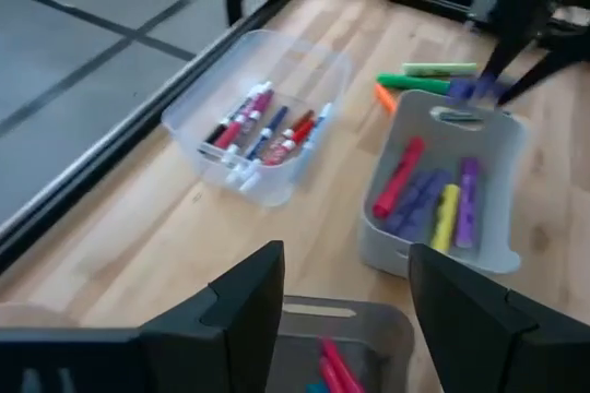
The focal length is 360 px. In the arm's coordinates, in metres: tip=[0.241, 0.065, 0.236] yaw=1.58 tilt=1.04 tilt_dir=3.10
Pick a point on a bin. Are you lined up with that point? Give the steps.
Bin: at (444, 202)
Spot straight below the gripper: below the image
Gap right in the image ~ 0.143 m
Gap up in the image ~ 0.195 m
Image right, in the arm's axes = (cos(yaw), sin(yaw)) = (cos(1.58), sin(1.58)) = (-0.009, 1.000)
Image up, in the arm's axes = (-sin(yaw), cos(yaw)) = (-1.000, -0.009)
Move = gap right * image right + gap up * image up = 0.143 * (-0.009, 1.000) + 0.195 * (-1.000, -0.009) = (-0.196, 0.141) m
Target = tip + move = (0.241, 0.065) + (-0.196, 0.141) = (0.045, 0.206) m
Length of the move = sqrt((-0.196)**2 + 0.141**2) = 0.241 m
Lined up (within 0.02 m)? 0.241 >= 0.02, so no
